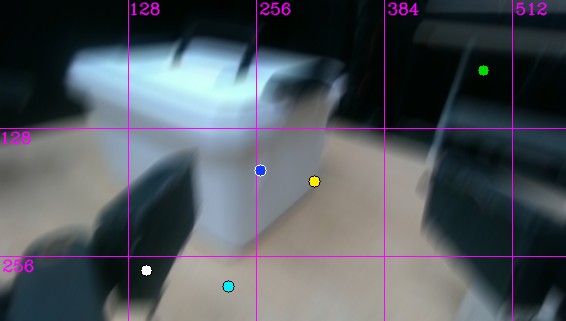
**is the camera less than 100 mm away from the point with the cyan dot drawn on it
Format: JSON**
{"answer": false}

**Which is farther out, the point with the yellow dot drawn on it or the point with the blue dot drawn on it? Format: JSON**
{"answer": "point with the yellow dot drawn on it"}

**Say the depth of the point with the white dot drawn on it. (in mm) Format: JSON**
{"answer_mm": 66}

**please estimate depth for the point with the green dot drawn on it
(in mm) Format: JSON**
{"answer_mm": 1477}

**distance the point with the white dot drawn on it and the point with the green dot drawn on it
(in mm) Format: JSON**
{"answer_mm": 1833}

